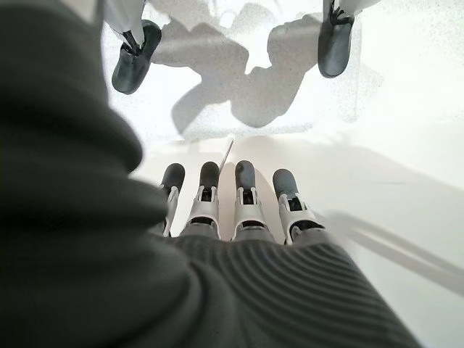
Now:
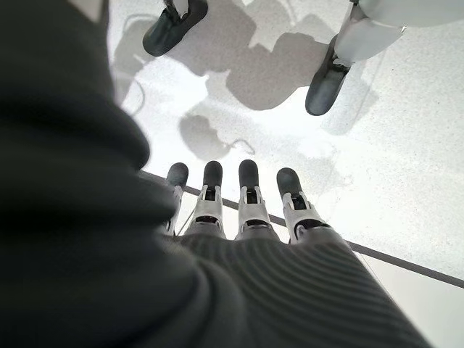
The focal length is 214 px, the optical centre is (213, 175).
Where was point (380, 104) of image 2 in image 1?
out of view
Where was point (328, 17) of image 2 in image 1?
out of view
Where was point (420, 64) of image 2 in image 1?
out of view
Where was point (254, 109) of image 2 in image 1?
[245, 32]
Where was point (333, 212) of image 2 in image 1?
[370, 104]
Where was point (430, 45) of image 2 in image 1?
out of view
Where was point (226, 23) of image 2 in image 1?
out of view
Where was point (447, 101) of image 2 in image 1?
out of view
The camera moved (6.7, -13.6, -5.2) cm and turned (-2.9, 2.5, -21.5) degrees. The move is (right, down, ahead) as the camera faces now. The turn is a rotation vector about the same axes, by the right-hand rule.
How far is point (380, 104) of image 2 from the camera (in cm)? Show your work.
In image 1: out of view, so can't triangulate
Depth by eye ≈ 46.9 cm
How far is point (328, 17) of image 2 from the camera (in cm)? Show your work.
In image 1: out of view, so can't triangulate
Depth by eye ≈ 44.8 cm
